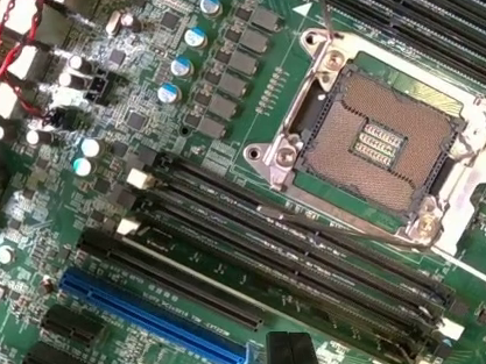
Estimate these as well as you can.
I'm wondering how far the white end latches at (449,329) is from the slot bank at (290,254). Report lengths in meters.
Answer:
approx 0.074 meters
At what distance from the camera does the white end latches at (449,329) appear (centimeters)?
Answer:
Estimated at 19.4 centimeters.
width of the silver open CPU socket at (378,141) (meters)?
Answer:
Just about 0.086 meters.
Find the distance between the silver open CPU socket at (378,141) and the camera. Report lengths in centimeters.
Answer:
It's 20.4 centimeters away.
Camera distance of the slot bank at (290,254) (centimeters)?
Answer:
About 21.0 centimeters.
